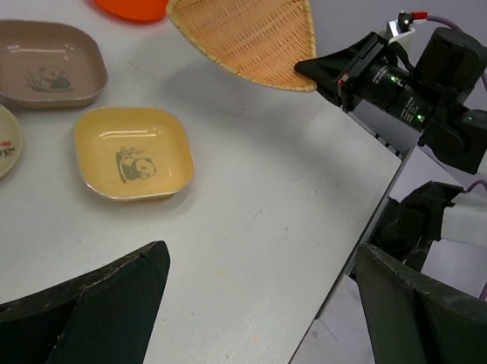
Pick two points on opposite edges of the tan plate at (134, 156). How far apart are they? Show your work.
Actual size ≈ 14.2 cm
Edge pixels: (78, 158), (189, 146)
Size in the image = √((189 - 78)² + (158 - 146)²) = 112 px
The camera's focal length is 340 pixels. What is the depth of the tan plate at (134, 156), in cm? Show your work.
Depth = focal length · actual size / size in the image = 340 · 14.2 / 112 = 43.1 cm
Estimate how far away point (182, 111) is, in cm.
55.1
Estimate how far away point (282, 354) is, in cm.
43.8
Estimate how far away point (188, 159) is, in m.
0.483
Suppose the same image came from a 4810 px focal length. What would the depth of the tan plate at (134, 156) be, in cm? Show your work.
Depth = focal length · actual size / size in the image = 4810 · 14.2 / 112 = 609.8 cm
